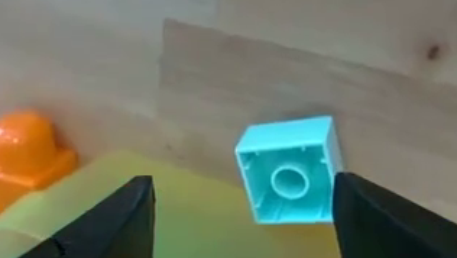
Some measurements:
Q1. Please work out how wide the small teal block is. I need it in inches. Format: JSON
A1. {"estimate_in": 1.3}

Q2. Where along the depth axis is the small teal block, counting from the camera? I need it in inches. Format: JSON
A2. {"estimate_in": 6.5}

